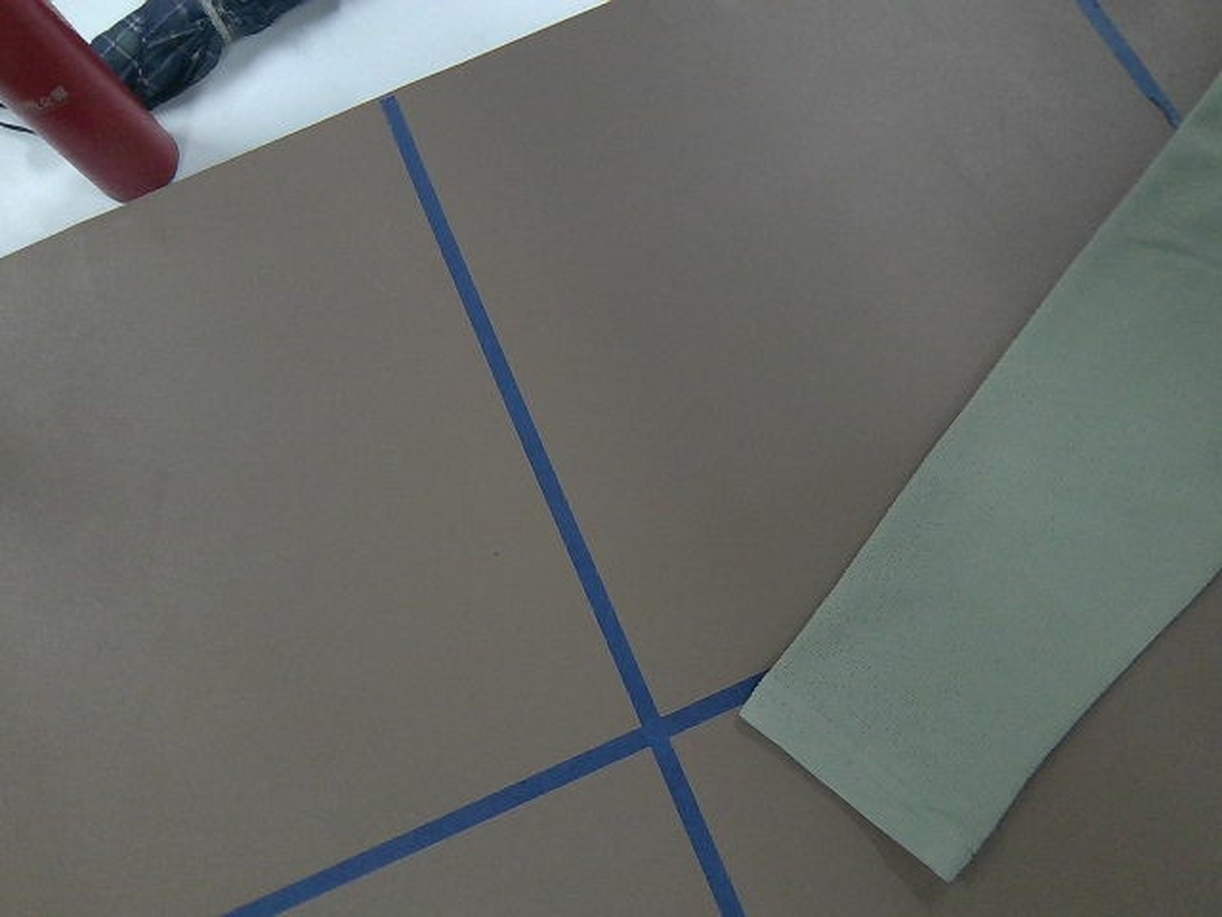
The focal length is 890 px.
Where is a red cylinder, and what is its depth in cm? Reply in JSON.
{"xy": [58, 85], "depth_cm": 54.5}
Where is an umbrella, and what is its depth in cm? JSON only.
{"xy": [163, 46], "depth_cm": 63.3}
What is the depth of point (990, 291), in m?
0.477
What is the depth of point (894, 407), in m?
0.465
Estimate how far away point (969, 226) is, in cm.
48.8
